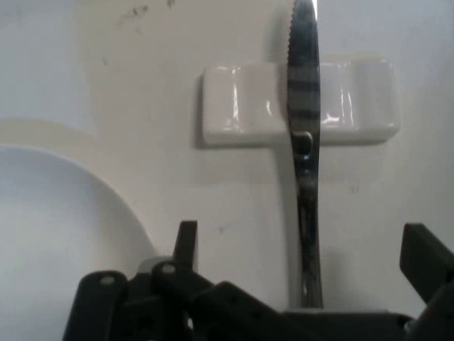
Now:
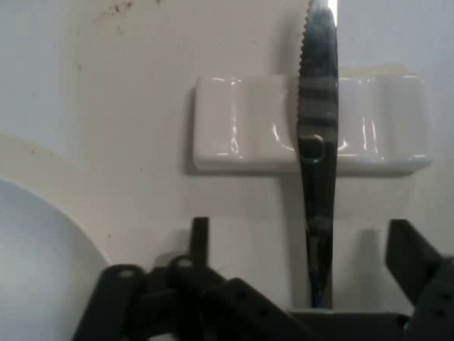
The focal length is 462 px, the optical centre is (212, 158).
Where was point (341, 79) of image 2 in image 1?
[322, 64]
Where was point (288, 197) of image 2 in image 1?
[282, 165]
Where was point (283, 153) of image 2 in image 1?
[276, 127]
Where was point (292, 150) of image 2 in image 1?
[283, 123]
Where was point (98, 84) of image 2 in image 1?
[121, 76]
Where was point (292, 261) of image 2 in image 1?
[286, 217]
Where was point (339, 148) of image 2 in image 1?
[322, 122]
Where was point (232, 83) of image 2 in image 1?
[233, 71]
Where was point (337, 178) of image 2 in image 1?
[321, 147]
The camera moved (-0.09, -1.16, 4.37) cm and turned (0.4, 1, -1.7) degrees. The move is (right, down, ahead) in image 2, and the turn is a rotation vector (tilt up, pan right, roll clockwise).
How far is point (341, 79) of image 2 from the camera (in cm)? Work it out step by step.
Same point in image 1: (322, 64)
Lens distortion: small
Without the rotation = (322, 64) rotated by (-0.4, -1, 1.7) degrees = (316, 71)
Parallax in x = 316 - 341 = -25 px
Pixels from centre = 316 - 212 = 104 px
Depth = (focal length * move right - pixels from centre * move ahead) / parallax = (462 * (-0.09) - 104 * 4.37) / (-25) = (-41.58 - 454.48) / (-25) = -496.06 / (-25) = 19.8 cm
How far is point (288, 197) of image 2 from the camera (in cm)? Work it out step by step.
Same point in image 1: (282, 165)
Lens distortion: small
Without the rotation = (282, 165) rotated by (-0.4, -1, 1.7) degrees = (273, 170)
Parallax in y = 170 - 197 = -27 px
Pixels from centre = 170 - 158 = 12 px
Depth = (focal length * move down - pixels from centre * move ahead) / parallax = (462 * (-1.16) - 12 * 4.37) / (-27) = (-535.92 - 52.44) / (-27) = -588.36 / (-27) = 21.8 cm
